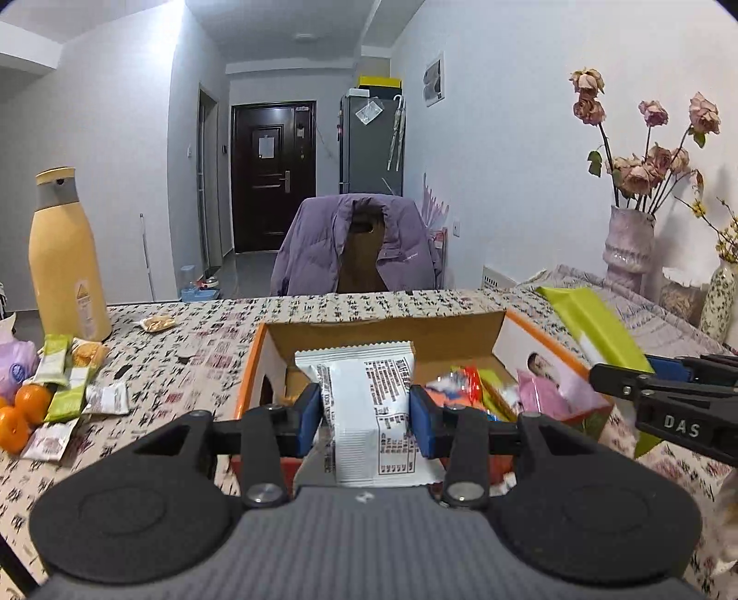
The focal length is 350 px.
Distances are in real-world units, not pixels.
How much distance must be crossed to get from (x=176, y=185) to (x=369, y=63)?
2.403 metres

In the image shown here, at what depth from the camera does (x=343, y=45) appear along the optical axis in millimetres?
3232

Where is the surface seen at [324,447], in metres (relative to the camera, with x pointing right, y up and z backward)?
(-0.017, -0.056, -0.130)

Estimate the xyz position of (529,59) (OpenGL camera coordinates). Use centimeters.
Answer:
(66.5, 101.4, -101.9)

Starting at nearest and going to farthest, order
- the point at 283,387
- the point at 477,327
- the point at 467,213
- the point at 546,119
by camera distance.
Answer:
the point at 283,387, the point at 477,327, the point at 546,119, the point at 467,213

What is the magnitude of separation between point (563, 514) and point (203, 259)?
374.5 cm

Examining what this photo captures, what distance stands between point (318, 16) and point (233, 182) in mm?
2501

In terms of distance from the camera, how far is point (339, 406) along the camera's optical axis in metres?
0.139

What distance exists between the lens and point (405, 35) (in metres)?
2.464

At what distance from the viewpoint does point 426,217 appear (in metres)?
2.451

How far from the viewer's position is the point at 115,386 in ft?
1.161

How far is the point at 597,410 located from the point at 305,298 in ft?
1.862

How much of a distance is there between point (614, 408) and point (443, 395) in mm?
234

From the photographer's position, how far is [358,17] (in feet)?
8.174

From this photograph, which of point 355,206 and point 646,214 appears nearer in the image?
point 646,214

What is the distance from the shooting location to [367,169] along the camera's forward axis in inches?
115.72

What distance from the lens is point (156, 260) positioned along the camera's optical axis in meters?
2.390

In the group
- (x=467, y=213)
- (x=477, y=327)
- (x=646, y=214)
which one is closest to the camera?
(x=477, y=327)

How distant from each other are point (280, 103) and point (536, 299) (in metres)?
4.524

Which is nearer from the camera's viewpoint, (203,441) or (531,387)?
(203,441)

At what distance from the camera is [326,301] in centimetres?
67.7

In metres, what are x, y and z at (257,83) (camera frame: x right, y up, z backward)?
(-1.472, 3.031, -3.768)
